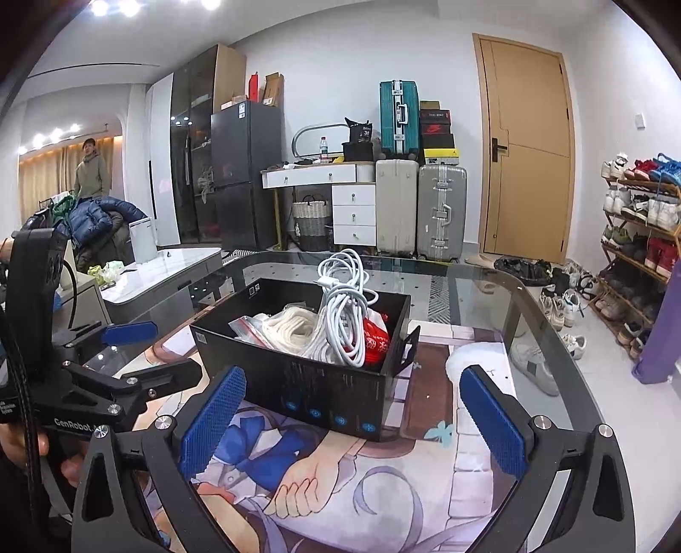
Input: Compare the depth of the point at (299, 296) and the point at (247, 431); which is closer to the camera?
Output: the point at (247, 431)
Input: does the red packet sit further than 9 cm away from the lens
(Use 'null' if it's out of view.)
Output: yes
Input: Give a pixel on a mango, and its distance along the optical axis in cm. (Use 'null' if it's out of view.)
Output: null
